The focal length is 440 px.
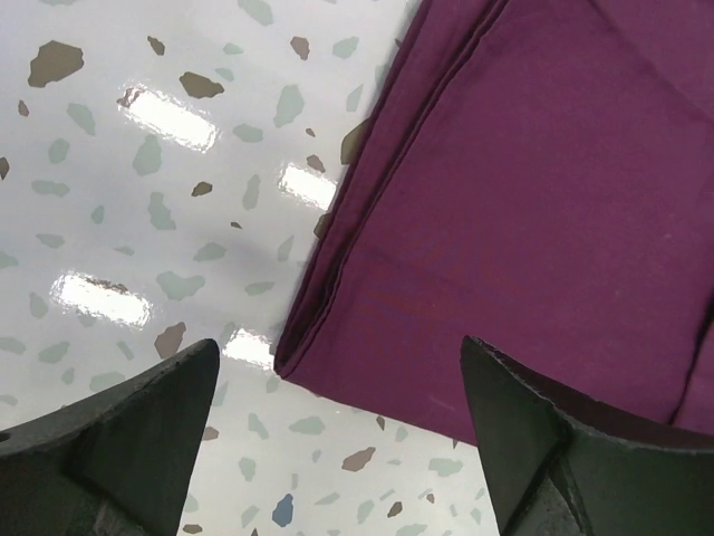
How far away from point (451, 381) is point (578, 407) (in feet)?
0.618

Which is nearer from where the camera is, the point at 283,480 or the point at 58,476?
the point at 58,476

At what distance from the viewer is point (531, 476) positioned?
90 millimetres

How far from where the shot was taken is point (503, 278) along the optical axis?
0.880ft

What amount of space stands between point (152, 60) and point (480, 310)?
0.218 metres

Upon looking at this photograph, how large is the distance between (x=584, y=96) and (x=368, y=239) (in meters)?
0.161

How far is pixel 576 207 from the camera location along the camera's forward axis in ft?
0.902

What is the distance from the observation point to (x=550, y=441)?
82mm

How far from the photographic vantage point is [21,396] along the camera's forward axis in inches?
8.02

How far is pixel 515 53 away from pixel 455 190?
0.084 metres

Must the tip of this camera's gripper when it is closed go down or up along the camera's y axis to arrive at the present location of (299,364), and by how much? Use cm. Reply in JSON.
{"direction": "down", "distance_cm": 2.6}

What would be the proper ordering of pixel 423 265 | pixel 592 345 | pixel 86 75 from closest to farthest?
pixel 86 75 → pixel 423 265 → pixel 592 345

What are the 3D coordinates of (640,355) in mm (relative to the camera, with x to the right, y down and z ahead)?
(204, 62, 317)

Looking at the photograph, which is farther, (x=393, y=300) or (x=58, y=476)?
(x=393, y=300)

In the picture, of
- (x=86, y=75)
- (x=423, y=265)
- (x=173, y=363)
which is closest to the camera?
(x=173, y=363)

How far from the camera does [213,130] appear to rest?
20.7 centimetres

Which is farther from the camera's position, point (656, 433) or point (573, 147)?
point (573, 147)

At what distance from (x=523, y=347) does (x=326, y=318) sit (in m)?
0.137

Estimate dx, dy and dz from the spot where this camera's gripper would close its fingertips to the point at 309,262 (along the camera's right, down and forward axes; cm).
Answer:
(-2.1, -2.9, 8.5)

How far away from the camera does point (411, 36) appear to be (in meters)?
0.225

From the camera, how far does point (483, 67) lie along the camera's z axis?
0.238 m

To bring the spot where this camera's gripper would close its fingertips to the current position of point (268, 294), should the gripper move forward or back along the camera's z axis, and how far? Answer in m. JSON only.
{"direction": "forward", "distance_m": 0.082}

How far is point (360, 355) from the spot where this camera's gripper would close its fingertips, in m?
0.102

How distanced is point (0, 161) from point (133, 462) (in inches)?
6.60

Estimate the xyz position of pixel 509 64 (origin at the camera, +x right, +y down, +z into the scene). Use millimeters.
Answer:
(82, -117, 243)

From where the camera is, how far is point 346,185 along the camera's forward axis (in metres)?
0.227

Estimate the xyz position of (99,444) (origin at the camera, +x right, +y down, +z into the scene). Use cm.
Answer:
(-4.9, 3.2, 7.9)
